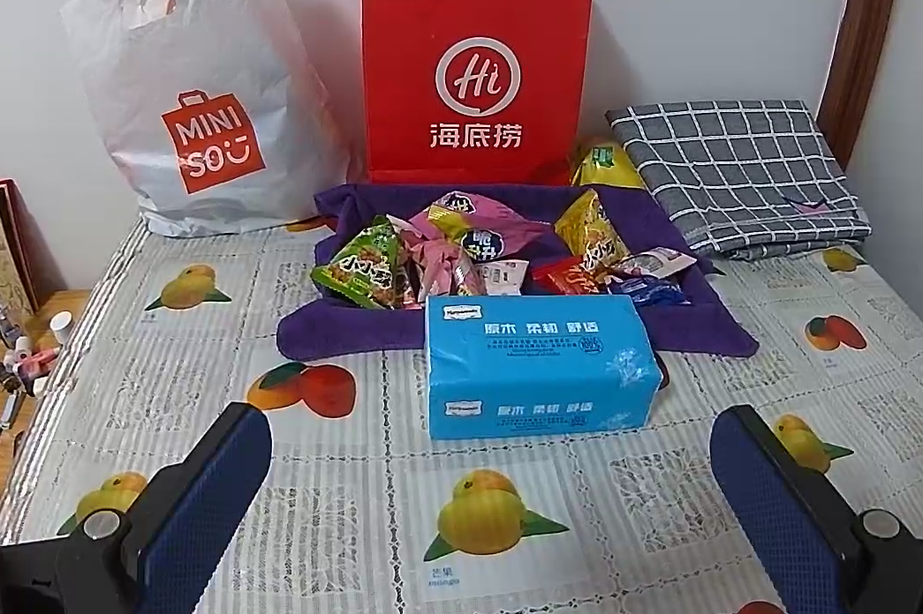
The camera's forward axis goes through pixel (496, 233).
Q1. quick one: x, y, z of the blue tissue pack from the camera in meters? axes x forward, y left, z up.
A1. 0.339, -0.013, -0.070

